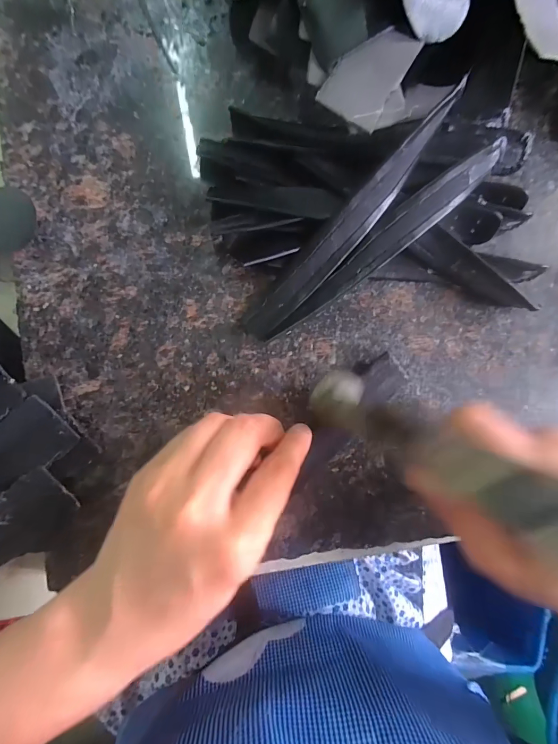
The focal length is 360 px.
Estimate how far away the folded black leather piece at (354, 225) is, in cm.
20.7
